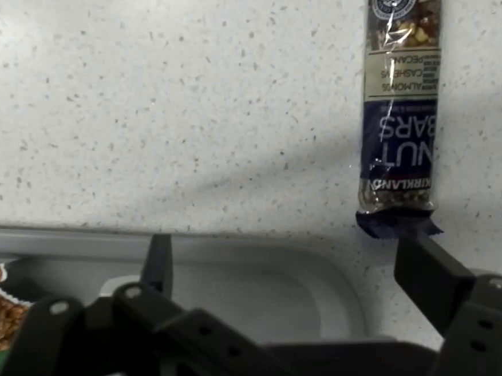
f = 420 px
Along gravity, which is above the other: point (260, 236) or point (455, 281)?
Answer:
Point (455, 281).
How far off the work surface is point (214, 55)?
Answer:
About 0.0 centimeters.
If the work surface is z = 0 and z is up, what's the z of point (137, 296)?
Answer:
About 11.7 centimeters.
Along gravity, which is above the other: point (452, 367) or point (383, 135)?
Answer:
Point (452, 367).
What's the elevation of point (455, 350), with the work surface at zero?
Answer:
About 15.0 centimeters.
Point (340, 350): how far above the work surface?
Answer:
About 14.0 centimeters.
